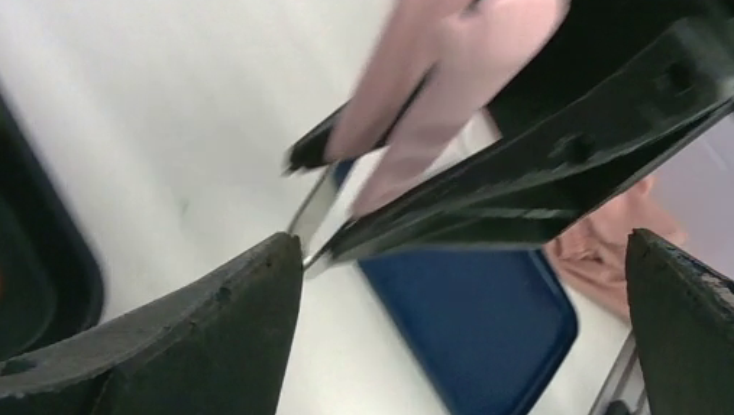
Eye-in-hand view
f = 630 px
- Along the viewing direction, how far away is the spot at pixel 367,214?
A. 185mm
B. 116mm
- A
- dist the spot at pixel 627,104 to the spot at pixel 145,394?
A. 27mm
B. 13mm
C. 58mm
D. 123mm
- D
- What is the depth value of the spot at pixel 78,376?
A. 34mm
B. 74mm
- B
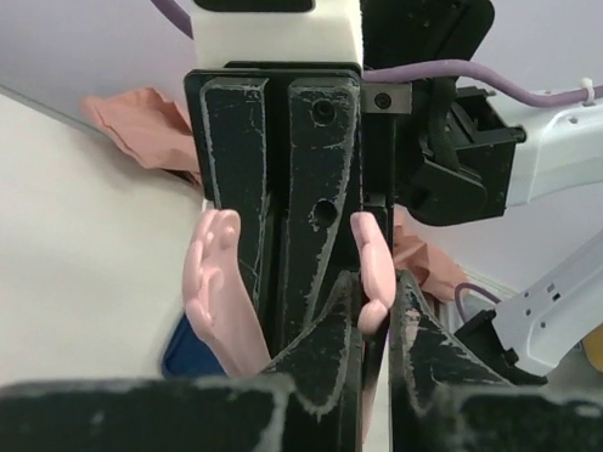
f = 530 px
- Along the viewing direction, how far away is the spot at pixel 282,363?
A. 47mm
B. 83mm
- B
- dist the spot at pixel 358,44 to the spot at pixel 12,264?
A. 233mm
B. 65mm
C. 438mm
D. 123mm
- C
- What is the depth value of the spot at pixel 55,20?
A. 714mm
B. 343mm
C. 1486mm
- A
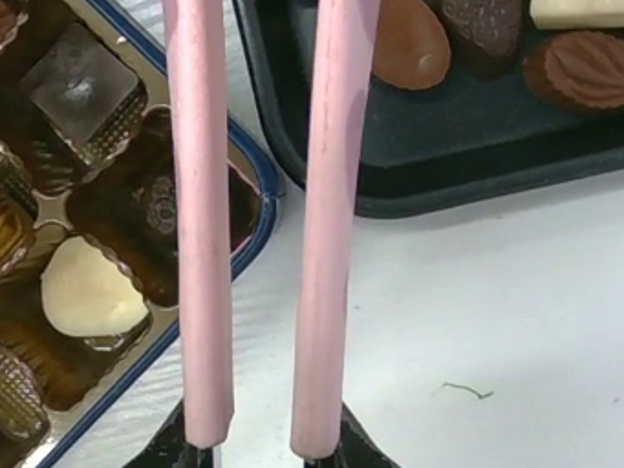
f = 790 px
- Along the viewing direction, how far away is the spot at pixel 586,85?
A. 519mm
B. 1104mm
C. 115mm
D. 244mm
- D
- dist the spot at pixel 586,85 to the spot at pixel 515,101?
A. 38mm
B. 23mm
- B
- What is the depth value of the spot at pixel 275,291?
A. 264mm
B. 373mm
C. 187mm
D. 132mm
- A
